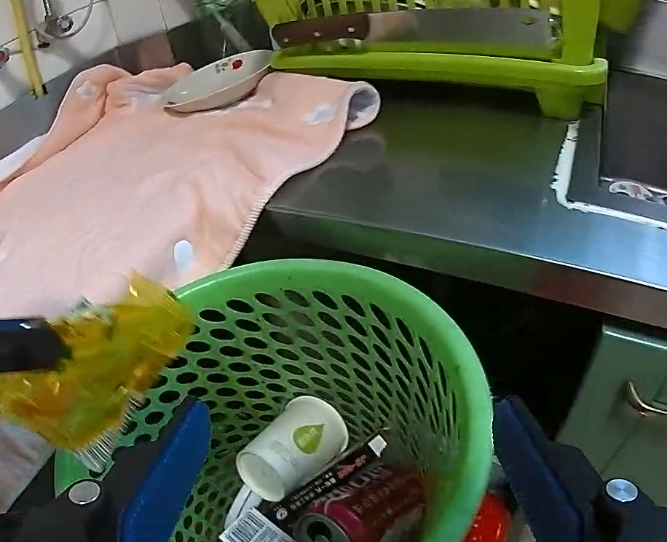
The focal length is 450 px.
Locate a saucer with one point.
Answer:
(219, 85)

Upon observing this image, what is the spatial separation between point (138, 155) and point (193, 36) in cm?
33.7

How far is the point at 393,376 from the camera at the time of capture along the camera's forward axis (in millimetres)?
340

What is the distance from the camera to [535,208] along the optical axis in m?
0.29

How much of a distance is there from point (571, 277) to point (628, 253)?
4.3cm

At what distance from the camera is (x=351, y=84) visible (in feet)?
1.42

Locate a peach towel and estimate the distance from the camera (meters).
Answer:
(146,183), 0.411 meters

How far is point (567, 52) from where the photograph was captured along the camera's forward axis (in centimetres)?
33.6

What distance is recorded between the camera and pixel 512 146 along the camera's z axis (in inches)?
14.09

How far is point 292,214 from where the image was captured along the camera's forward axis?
340 mm

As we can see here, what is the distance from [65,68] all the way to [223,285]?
652mm

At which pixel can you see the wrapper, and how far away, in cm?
(95,373), 17.1 cm

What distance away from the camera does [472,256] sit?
0.28 meters

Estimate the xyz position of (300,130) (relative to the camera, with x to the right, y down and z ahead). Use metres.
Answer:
(-0.032, -0.133, 0.409)

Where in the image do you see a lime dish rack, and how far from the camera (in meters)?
(495,70), 0.371 meters

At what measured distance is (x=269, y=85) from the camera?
52.5 cm

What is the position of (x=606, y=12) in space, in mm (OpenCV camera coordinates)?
(306, -298, 376)

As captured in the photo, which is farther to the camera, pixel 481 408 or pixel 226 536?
pixel 226 536

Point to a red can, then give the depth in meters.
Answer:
(357,519), 0.283 meters

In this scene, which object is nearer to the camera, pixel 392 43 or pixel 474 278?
pixel 474 278

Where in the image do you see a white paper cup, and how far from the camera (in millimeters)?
[292, 446], 343 millimeters

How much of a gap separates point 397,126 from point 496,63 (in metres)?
0.12

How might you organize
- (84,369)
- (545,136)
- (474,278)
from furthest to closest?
(545,136)
(474,278)
(84,369)
